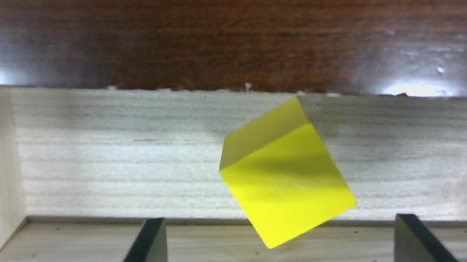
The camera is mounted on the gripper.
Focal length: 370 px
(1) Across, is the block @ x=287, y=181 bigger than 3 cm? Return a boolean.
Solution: True
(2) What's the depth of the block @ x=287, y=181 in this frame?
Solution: The block @ x=287, y=181 sits about 0.178 m away.
